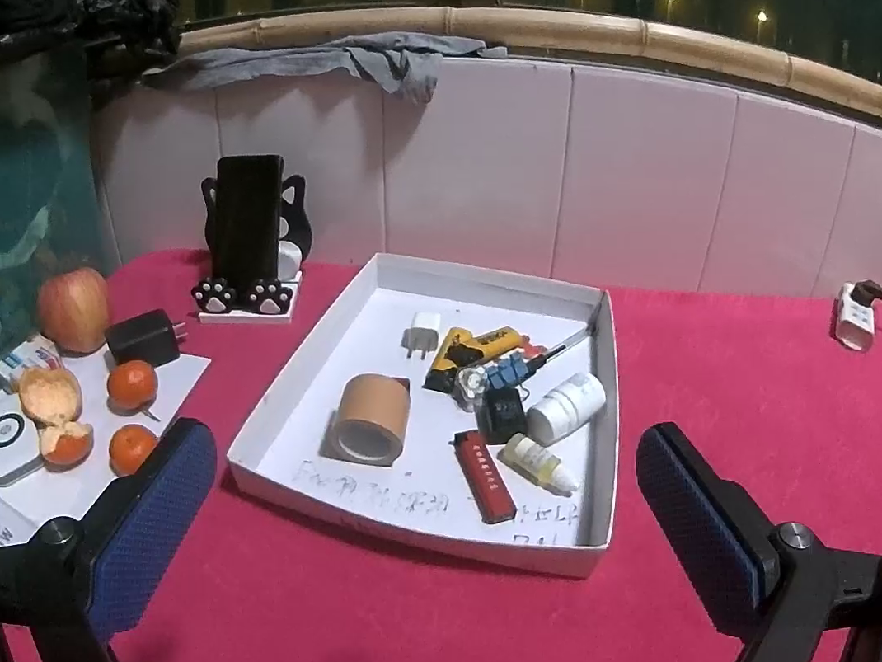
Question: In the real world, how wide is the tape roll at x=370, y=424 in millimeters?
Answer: I'd say 49 mm.

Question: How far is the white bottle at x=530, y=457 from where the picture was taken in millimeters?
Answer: 345 mm.

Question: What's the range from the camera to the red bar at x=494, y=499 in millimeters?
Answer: 322 mm or so.

